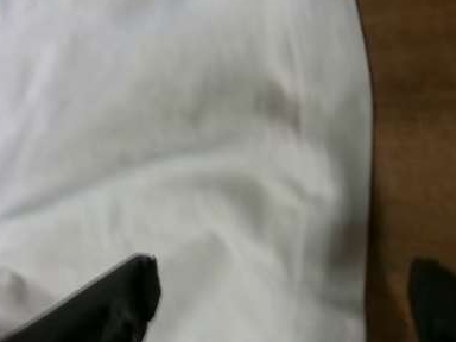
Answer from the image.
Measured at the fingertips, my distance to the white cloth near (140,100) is 4.5 in.
